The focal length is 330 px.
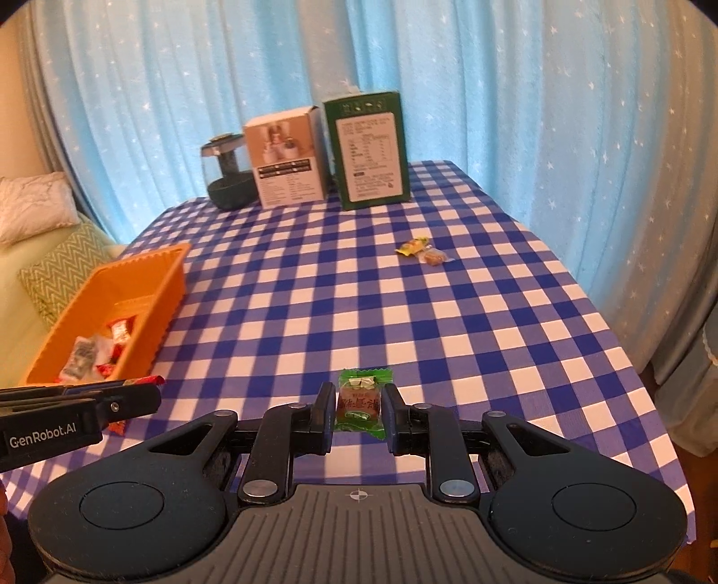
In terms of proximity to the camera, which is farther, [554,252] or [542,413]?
[554,252]

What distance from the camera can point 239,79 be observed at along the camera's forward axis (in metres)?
0.74

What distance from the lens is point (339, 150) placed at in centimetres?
51.8

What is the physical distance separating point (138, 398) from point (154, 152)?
117.6 centimetres

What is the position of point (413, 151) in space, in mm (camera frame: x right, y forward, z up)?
(142, 791, 411)

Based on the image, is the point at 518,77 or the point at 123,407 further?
the point at 518,77

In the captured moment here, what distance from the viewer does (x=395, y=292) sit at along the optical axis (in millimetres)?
398

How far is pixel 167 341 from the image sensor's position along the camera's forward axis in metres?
0.39

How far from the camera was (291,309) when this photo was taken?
1.321ft

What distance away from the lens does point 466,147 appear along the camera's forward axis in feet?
2.52

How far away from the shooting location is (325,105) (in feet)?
1.52

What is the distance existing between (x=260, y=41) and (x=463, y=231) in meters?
0.77

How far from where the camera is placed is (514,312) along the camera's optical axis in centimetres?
34.3

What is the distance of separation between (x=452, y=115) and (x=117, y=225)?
147.0 centimetres

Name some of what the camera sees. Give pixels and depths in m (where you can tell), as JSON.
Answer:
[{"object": "cushioned seat", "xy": [16, 329]}, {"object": "green snack packet", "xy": [360, 402], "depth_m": 0.137}]

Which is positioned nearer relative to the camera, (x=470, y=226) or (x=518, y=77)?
(x=470, y=226)

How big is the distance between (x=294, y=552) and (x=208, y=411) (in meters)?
0.30

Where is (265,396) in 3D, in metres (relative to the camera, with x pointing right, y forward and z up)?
(-0.089, 0.308, -0.082)
